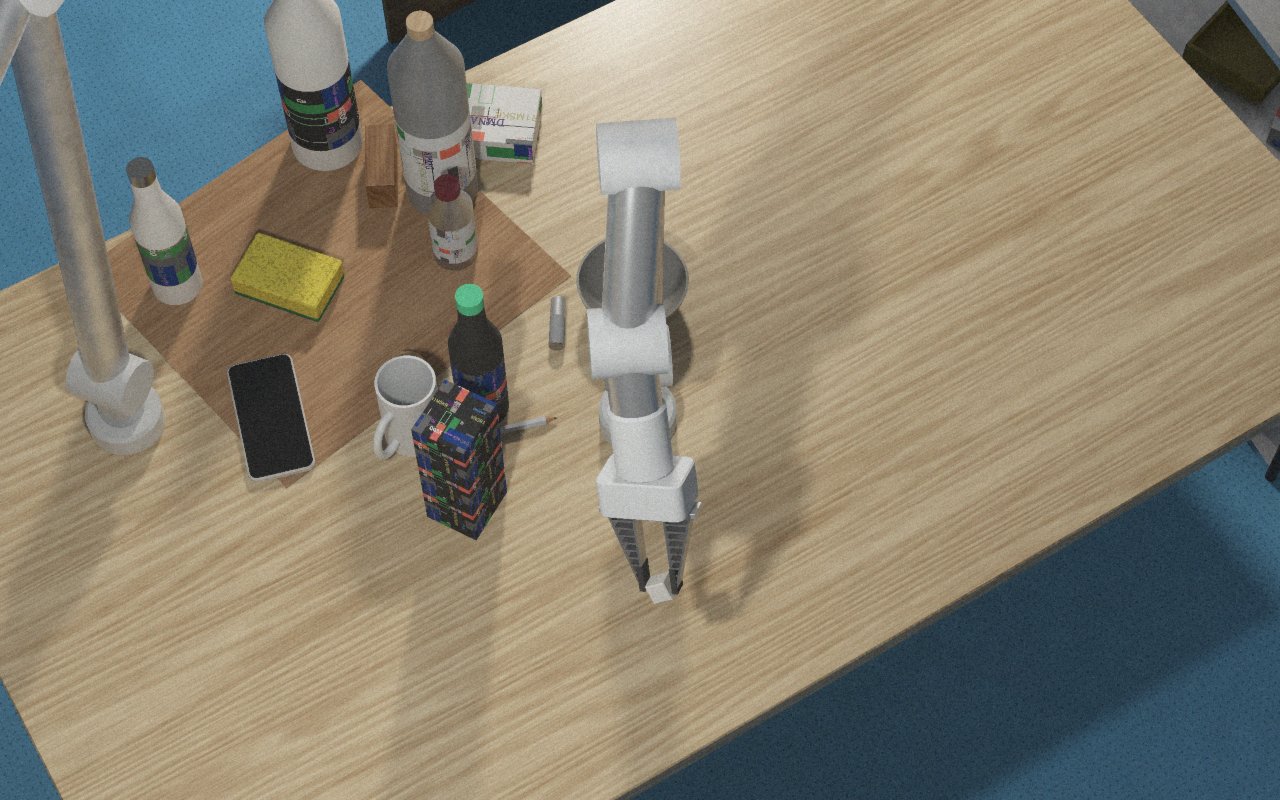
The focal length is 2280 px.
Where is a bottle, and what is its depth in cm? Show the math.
Position in the image: (162, 237)
Edge pixels: (135, 238), (184, 222)
Apparent size = √((184 − 135)² + (238 − 222)²) = 52 px
Physical size ≈ 5.8 cm
Distance = focal length × physical size / apparent size = 2280 × 5.8 / 52 = 254.3 cm
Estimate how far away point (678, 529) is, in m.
2.254
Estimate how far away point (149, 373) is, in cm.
253.1
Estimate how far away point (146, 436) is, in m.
2.573
